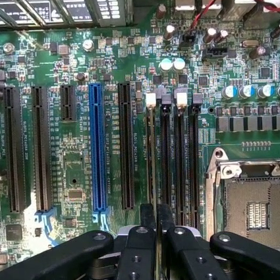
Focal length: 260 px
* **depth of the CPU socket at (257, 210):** 0.194 m
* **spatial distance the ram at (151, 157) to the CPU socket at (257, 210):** 0.089 m
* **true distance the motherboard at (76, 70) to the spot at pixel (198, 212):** 0.139 m
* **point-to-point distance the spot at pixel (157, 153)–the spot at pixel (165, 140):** 0.011 m
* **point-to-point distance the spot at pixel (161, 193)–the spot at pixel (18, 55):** 0.148 m
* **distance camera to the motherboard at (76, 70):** 0.190 m
